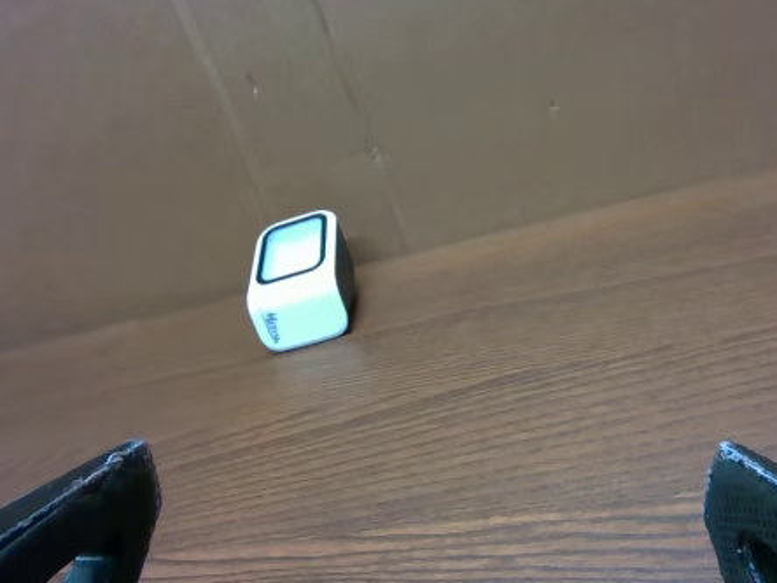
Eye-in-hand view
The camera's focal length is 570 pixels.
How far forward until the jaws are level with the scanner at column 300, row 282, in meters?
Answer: 0.397
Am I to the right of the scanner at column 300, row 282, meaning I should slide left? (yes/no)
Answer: yes
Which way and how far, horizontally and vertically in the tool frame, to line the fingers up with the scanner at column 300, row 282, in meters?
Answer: left: 0.121, then down: 0.161
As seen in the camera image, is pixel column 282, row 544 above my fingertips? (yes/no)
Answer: no
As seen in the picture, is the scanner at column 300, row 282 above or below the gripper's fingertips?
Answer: above
